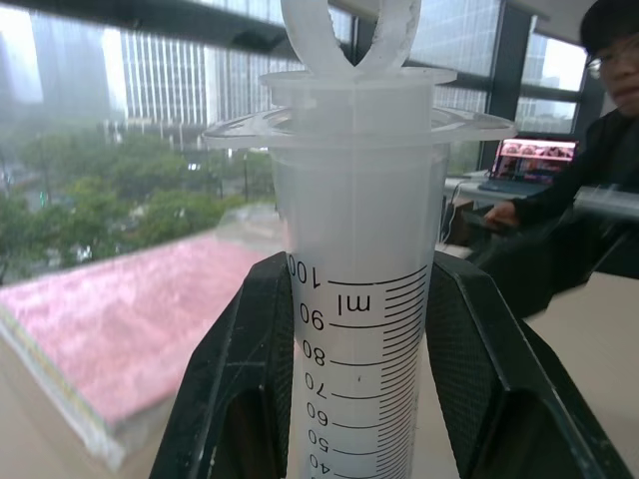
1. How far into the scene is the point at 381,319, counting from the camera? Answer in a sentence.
The point at 381,319 appears at a camera distance of 3.1 inches.
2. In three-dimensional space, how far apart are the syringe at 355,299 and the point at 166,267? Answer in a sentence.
The actual distance between the syringe at 355,299 and the point at 166,267 is close to 15.4 inches.
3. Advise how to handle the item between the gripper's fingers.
Grip the barrel gently, without squeezing hard.
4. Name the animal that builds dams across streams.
The beaver
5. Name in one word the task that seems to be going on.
Grasping
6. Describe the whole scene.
A dark two-fingered gripper holds a large translucent plastic syringe with its ml scale upside down, above a light tabletop with a pink, plastic-wrapped slab on it. A person in dark clothes and a cap sits at the right near an open laptop. Large windows behind look out on trees and tall buildings.
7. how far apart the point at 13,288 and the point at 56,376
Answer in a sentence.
The segment joining the point at 13,288 and the point at 56,376 has a length of 6.3 inches.
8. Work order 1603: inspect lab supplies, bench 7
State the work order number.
The work order number is 1603.
